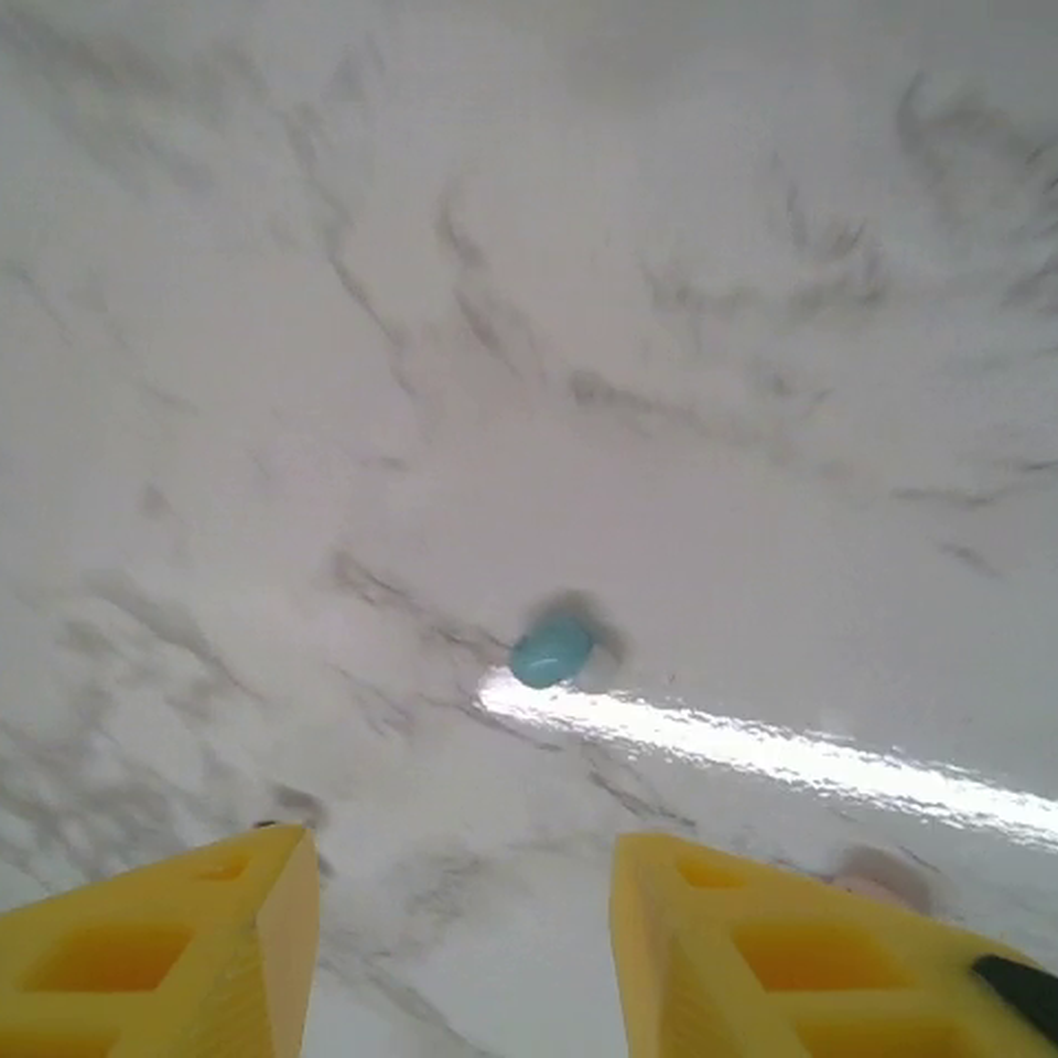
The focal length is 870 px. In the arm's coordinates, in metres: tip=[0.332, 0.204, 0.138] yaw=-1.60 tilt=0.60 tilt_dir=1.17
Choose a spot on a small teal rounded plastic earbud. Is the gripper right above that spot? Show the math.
Small teal rounded plastic earbud: at (552, 655)
Going straight down, the gripper lands at: (762, 579)
Gap right in the image ≈ -0.046 m
Gap up in the image ≈ -0.023 m
Image right, in the arm's axes = (cos(yaw), sin(yaw)) = (cos(-1.60), sin(-1.60)) = (-0.029, -1.000)
Image up, in the arm's axes = (-sin(yaw), cos(yaw)) = (1.000, -0.029)
Move = gap right · image right + gap up · image up = -0.046 · (-0.029, -1.000) + (-0.023) · (1.000, -0.029) = (-0.022, 0.047) m
Goal = tip + move = (0.332, 0.204) + (-0.022, 0.047) = (0.310, 0.251) m
Length of the move = √((-0.022)² + 0.047²) = 0.052 m
Lined up (within 0.02 m)? 0.052 ≥ 0.02, so no
